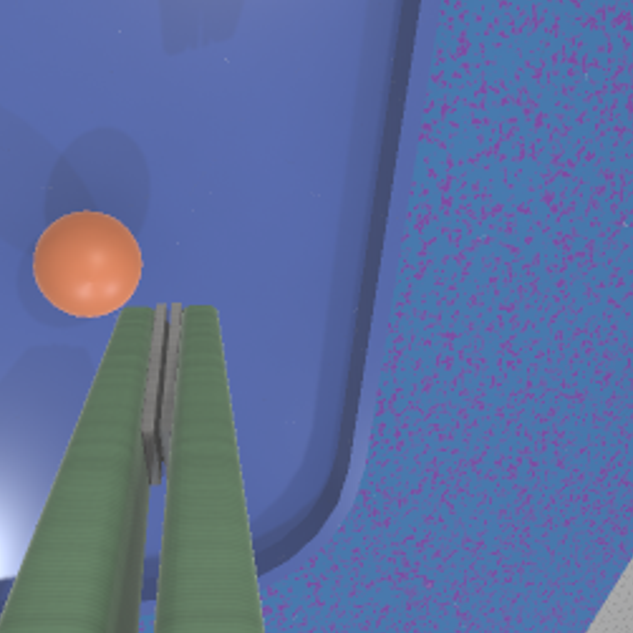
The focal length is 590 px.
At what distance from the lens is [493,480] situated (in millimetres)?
246

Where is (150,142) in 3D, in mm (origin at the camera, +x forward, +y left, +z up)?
(145, 44, 45)

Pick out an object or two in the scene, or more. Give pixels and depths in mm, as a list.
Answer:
- ball [87, 263]: 125 mm

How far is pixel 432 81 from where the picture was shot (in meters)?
0.175

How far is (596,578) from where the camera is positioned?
296mm

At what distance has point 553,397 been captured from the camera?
24.3 cm

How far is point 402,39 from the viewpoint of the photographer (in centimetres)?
16.1

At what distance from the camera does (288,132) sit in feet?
0.524

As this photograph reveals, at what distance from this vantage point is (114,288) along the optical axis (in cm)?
13.1

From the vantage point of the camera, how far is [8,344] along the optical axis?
148 mm
